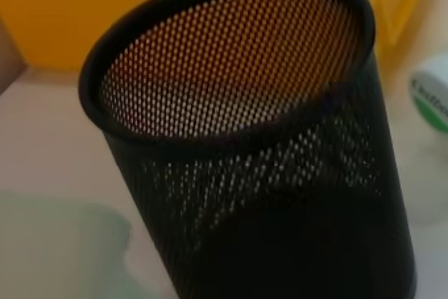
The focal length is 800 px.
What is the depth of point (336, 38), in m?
0.241
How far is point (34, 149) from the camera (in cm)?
37.2
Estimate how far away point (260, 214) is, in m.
0.209
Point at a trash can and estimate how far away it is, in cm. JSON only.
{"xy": [232, 94], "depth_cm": 26.6}
